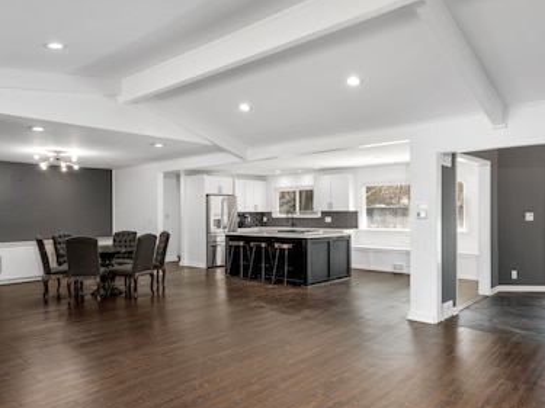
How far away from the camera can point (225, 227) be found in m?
10.5

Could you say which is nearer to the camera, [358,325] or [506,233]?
[358,325]

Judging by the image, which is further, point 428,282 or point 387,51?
point 428,282

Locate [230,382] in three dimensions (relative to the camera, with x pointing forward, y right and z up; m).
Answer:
(3.41, -0.33, -1.40)

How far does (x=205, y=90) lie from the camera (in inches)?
218

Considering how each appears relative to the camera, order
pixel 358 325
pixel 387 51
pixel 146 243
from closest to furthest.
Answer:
pixel 387 51
pixel 358 325
pixel 146 243

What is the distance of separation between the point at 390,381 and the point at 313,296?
3.38 meters

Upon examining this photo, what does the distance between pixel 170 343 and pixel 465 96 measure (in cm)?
391

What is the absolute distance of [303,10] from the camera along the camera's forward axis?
11.4 ft

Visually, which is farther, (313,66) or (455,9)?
(313,66)

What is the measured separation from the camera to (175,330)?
4.88 m

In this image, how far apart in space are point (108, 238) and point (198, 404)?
7.38m

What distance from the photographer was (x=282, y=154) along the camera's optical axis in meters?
7.05

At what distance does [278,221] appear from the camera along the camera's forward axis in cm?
1160

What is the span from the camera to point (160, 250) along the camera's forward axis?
729 cm

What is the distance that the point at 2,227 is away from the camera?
8567 mm

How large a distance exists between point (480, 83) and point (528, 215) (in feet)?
13.5

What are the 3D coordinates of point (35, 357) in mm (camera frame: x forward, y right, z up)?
(3958, -2161, -1406)

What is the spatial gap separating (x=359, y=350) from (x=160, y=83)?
11.3ft

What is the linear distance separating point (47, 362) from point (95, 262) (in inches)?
101

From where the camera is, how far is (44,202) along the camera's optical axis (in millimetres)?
9187

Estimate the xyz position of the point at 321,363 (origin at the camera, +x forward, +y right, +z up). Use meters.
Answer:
(3.84, 0.43, -1.40)

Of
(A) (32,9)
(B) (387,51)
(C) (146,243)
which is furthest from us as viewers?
(C) (146,243)
